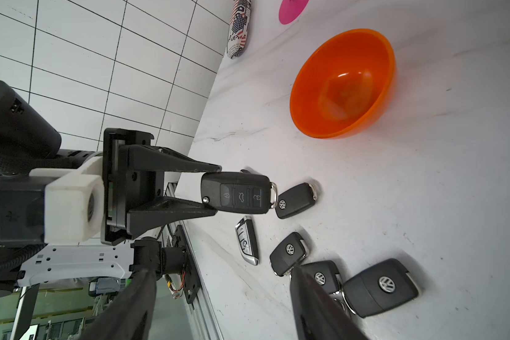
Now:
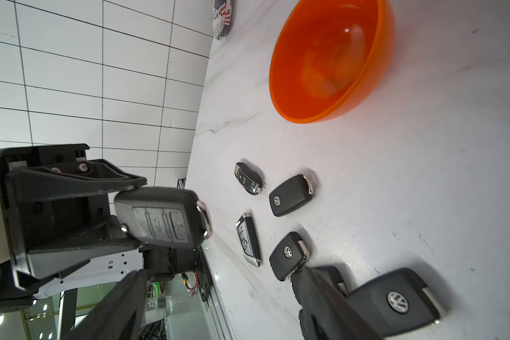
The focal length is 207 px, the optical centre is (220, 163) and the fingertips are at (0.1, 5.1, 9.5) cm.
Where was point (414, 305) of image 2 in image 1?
[399, 286]
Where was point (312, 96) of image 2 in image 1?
[325, 118]
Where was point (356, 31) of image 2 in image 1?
[367, 74]
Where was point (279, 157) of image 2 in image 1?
[284, 167]
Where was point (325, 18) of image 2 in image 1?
[343, 60]
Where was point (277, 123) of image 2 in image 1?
[285, 139]
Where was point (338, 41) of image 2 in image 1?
[350, 80]
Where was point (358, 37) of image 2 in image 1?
[368, 79]
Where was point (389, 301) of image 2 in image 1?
[380, 284]
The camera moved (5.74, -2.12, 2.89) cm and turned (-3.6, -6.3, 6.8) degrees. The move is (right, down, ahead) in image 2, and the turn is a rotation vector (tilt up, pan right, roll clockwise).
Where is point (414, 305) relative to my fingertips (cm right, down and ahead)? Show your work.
Match in image 1: (399, 286)
Lens distortion: small
Without the rotation = (399, 286) rotated by (3.6, 6.3, -6.8) degrees = (450, 257)
Shift in y = 257 - 305 = -48 px
Pixels from centre = 257 - 163 = 94 px
Depth = (focal length * move down - pixels from centre * move ahead) / shift = (207 * (-2.12) - 94 * 2.89) / (-48) = (-438.84 - 271.66) / (-48) = -710.5 / (-48) = 14.8 cm
Right of the camera ~ 13.9 cm
Down from the camera ~ 9.5 cm
Offset = (right, down, depth) - fingertips = (13.9, 9.5, 14.8) - (0.1, 5.1, 9.5) = (13.8, 4.4, 5.3) cm
Would closing now pinch that exact spot? no
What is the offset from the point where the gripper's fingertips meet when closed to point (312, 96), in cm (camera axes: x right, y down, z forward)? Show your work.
Match in image 1: (325, 118)
Lens distortion: small
Without the rotation = (325, 118) rotated by (3.6, 6.3, -6.8) degrees = (350, 86)
Shift in x = 350 - 312 = 38 px
Pixels from centre = 350 - 220 = 130 px
Depth = (focal length * move right - pixels from centre * move ahead) / shift = (207 * 5.74 - 130 * 2.89) / 38 = (1188.18 - 375.7) / 38 = 812.48 / 38 = 21.4 cm
Right of the camera ~ 9.5 cm
Down from the camera ~ -6.5 cm
Offset = (right, down, depth) - fingertips = (9.5, -6.5, 21.4) - (0.1, 5.1, 9.5) = (9.4, -11.6, 11.9) cm
Would closing now pinch that exact spot? no
